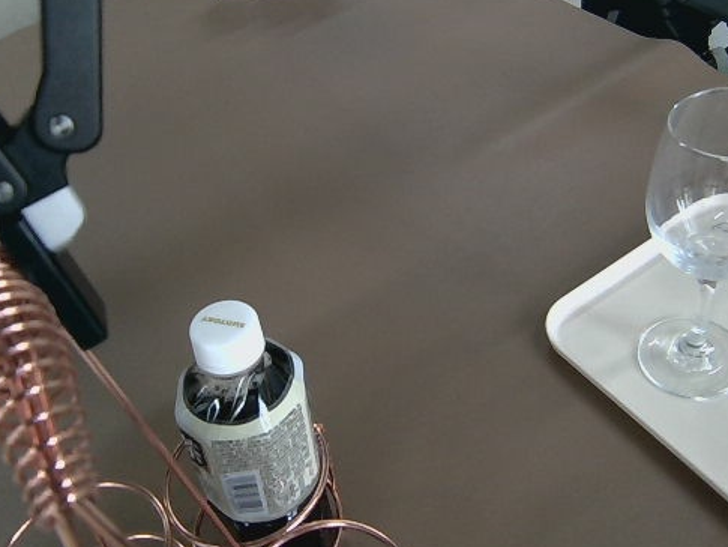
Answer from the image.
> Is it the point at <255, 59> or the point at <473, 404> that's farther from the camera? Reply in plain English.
Looks like the point at <255, 59>.
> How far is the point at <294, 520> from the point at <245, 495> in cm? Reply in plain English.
Roughly 3.6 cm in a straight line.
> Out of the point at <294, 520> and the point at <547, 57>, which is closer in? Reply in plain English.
It's the point at <294, 520>.
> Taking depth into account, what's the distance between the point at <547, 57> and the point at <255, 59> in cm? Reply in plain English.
Around 39.1 cm.
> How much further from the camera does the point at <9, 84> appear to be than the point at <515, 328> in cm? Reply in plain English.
51.5 cm farther.
